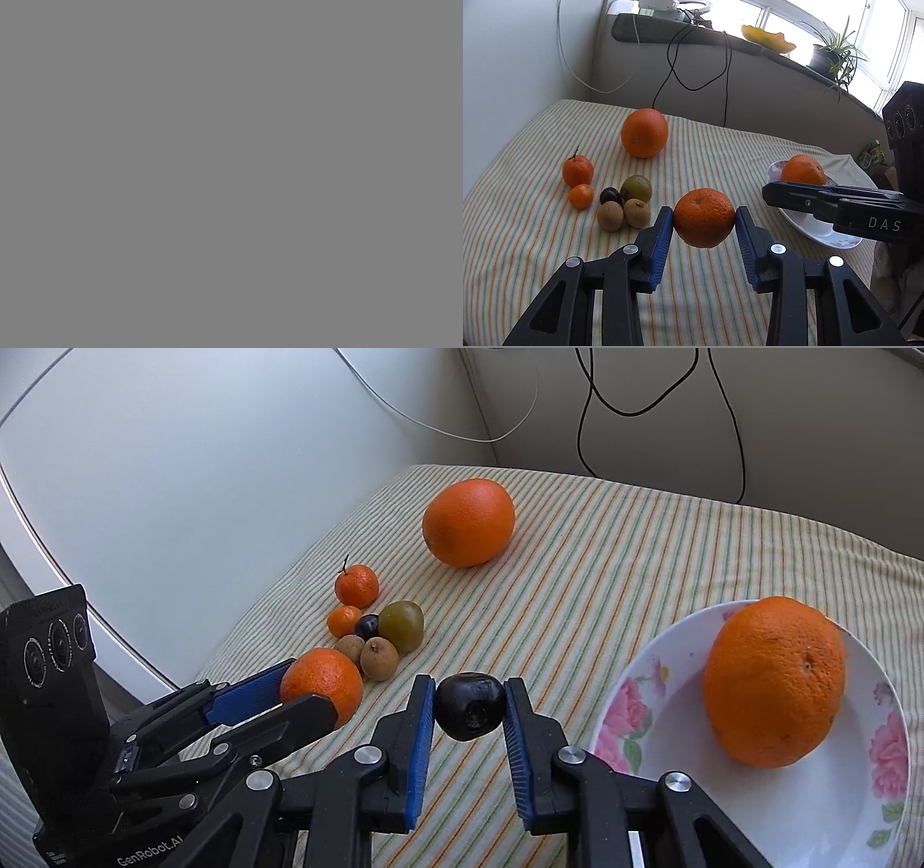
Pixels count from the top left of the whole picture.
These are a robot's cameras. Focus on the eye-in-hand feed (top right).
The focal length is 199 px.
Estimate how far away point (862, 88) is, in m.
1.34
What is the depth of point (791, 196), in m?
0.13
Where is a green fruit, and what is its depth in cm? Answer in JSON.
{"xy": [637, 188], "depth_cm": 18.6}
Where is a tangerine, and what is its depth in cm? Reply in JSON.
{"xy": [703, 217], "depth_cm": 10.7}
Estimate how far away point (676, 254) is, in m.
0.17
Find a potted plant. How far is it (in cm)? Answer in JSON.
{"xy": [833, 55], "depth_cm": 48.6}
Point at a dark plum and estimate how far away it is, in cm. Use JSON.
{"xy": [610, 195], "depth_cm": 17.7}
